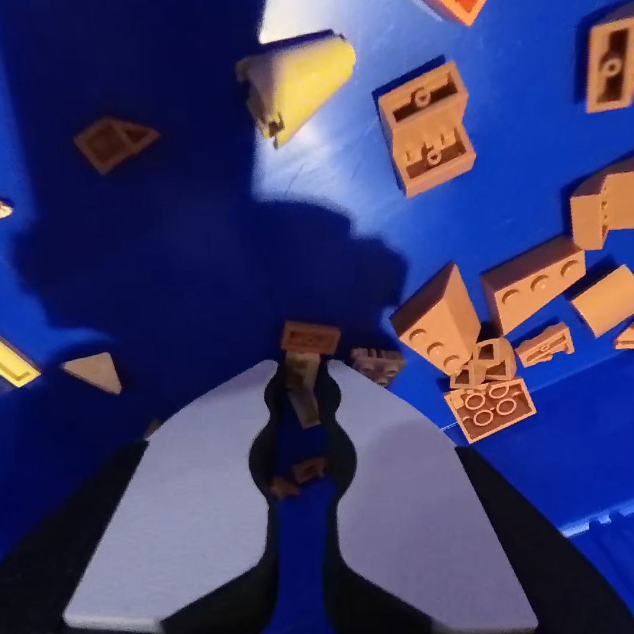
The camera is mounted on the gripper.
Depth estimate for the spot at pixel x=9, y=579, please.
0.061 m
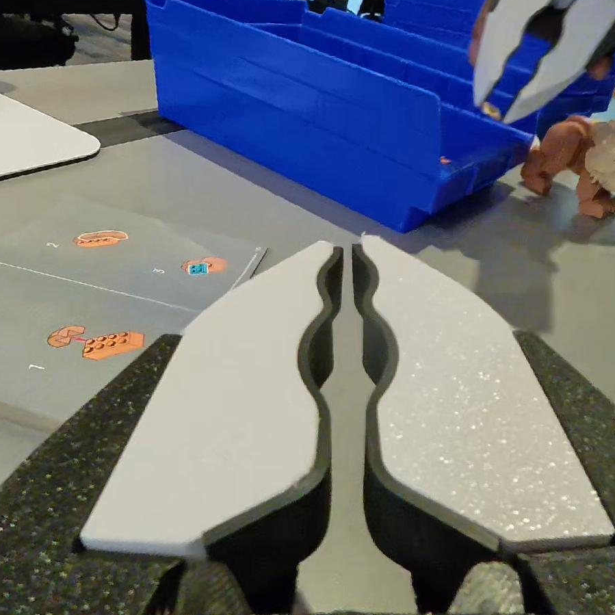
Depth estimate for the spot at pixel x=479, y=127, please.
0.507 m
